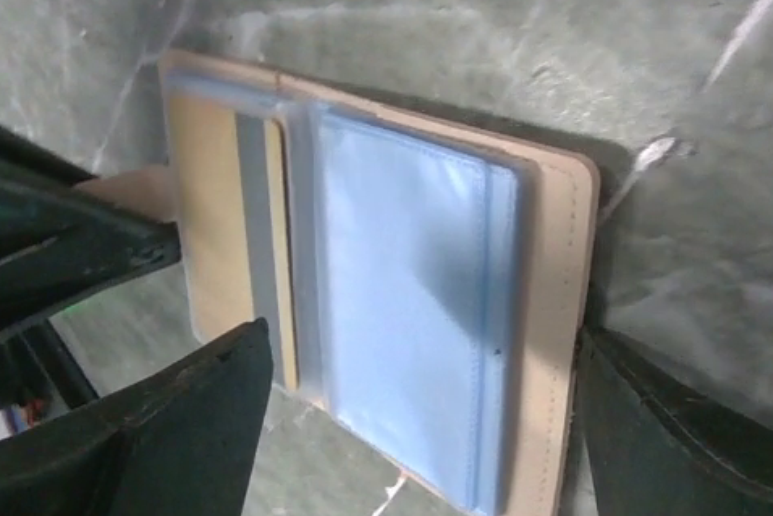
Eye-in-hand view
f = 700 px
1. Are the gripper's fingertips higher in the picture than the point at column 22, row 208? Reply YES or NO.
NO.
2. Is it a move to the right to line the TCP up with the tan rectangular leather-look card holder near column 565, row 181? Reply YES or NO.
YES
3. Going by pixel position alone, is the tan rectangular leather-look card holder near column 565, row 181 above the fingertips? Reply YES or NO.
YES.
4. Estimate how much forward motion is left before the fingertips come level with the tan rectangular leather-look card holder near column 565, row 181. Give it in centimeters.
Moving straight along its axis, the tool tip reaches the level of the tan rectangular leather-look card holder near column 565, row 181 after 1.9 centimeters.
